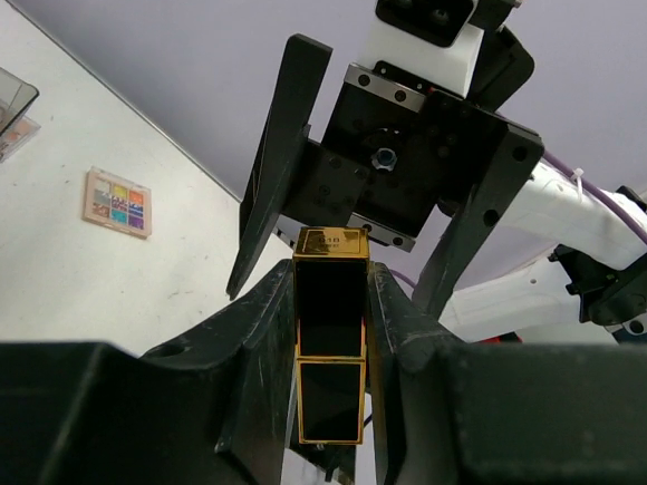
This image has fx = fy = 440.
Do you know how wide the multicoloured palette seen at (117, 203) is (meters)? Leave out the unit.
Answer: 0.071
Along the viewing direction, how far away is the multicoloured palette seen at (117, 203) (meters)? Leave out the unit.
Answer: 0.487
